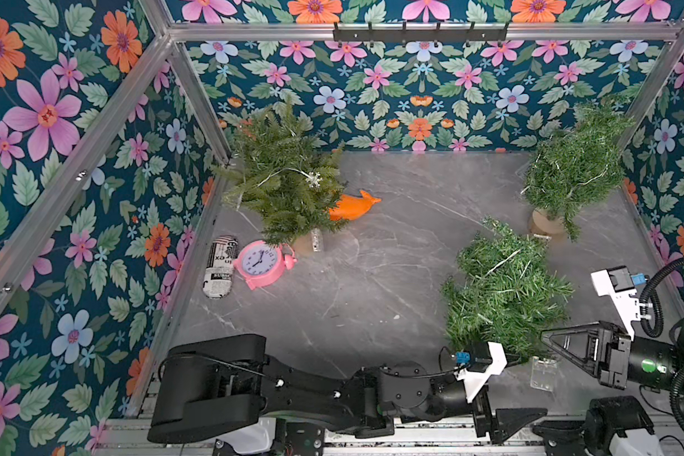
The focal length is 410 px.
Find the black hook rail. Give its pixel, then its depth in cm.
(339, 35), 93.4 cm
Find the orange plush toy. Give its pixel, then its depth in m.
(349, 207), 1.060 m
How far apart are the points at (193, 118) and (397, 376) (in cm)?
91.7
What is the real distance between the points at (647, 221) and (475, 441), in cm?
75.6
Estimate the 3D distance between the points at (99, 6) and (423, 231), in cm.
82.4
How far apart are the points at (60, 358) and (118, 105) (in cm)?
45.6
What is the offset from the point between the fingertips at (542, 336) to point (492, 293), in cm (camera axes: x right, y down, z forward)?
-5.5, -4.4, 5.6
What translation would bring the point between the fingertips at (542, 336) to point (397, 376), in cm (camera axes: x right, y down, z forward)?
-20.0, 4.3, -2.6
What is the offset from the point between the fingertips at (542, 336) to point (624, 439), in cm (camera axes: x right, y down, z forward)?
15.0, 18.3, 6.7
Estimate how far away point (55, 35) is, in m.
0.673
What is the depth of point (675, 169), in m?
1.003
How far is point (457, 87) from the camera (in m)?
1.099
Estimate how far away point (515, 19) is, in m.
0.948
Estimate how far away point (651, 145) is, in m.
1.098
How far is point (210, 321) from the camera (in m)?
0.913
